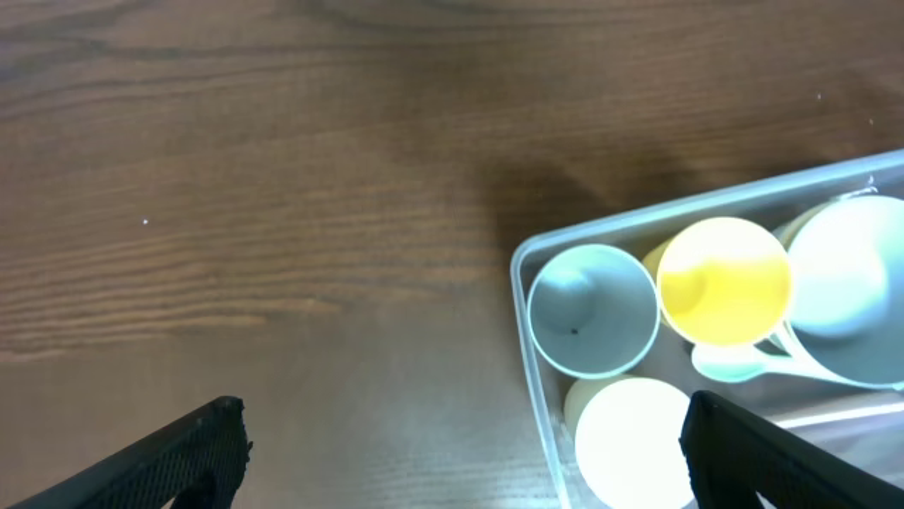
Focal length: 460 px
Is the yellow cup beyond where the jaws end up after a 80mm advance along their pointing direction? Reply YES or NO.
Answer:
YES.
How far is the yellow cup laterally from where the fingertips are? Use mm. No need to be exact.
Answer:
161 right
